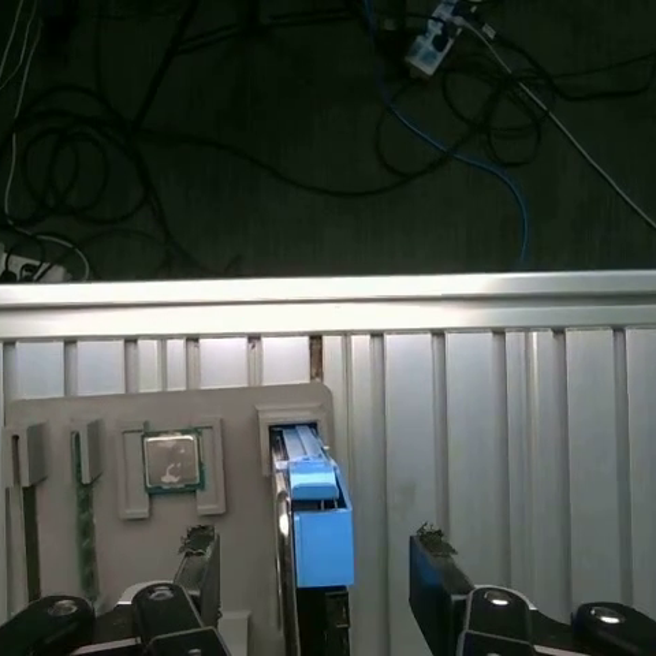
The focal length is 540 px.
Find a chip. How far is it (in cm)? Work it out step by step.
Position in the image: (171, 462)
Endpoints: (170, 434), (175, 491)
Span in the image = sqrt((175 - 170)^2 + (491 - 434)^2) = 57 px
True span ≈ 3.5 cm
Distance = focal length * true span / span in the image = 540 * 3.5 / 57 = 33.2 cm
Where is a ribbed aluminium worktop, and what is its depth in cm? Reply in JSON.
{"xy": [540, 450], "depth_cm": 34.7}
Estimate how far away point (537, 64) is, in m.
1.175
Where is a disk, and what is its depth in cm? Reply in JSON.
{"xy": [308, 473], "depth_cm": 19.0}
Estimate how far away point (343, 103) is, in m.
1.169
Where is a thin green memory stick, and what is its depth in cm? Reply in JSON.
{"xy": [82, 506], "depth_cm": 31.9}
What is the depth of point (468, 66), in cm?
117.1
